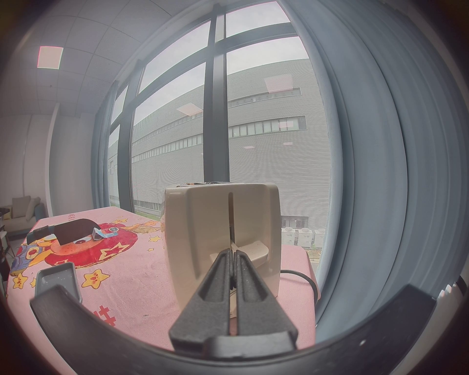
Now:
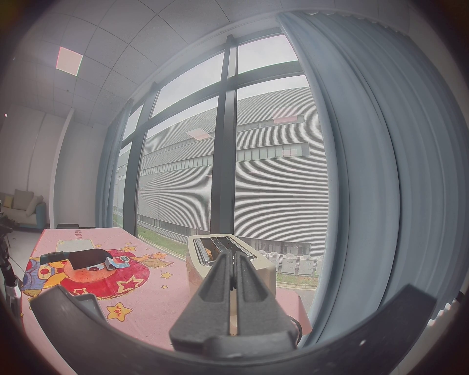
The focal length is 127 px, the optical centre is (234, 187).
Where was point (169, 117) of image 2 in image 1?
[156, 90]
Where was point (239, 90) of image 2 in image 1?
[228, 54]
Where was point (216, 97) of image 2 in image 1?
[203, 64]
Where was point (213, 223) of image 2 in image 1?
hidden
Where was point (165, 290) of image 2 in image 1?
[151, 253]
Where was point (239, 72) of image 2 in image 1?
[227, 35]
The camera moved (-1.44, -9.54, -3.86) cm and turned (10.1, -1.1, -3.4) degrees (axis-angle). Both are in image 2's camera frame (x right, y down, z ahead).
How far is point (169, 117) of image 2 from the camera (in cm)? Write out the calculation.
Same point in image 1: (156, 90)
Lens distortion: too large to triangulate
Depth ≈ 129.3 cm
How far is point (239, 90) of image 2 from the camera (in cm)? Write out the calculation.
Same point in image 1: (228, 54)
Lens distortion: too large to triangulate
Depth ≈ 85.5 cm
